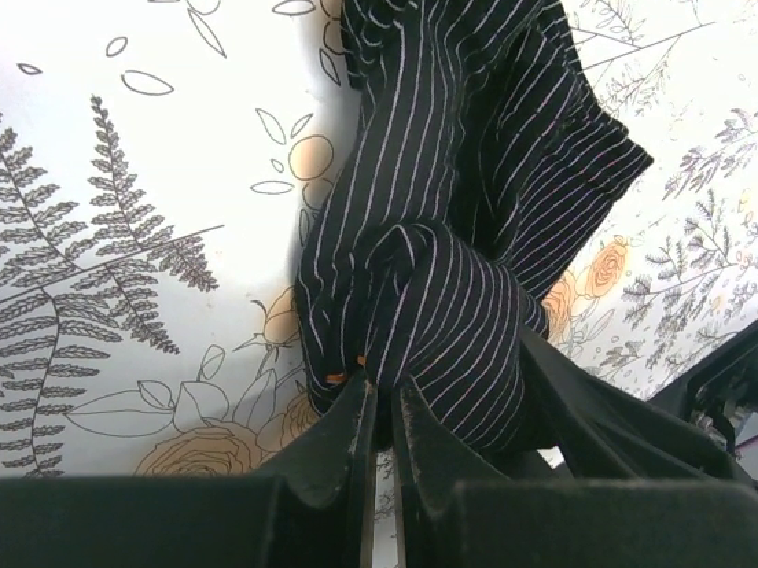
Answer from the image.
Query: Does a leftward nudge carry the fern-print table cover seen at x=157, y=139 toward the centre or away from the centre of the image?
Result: Away from the centre
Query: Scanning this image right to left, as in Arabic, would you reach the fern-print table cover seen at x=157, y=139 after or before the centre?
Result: After
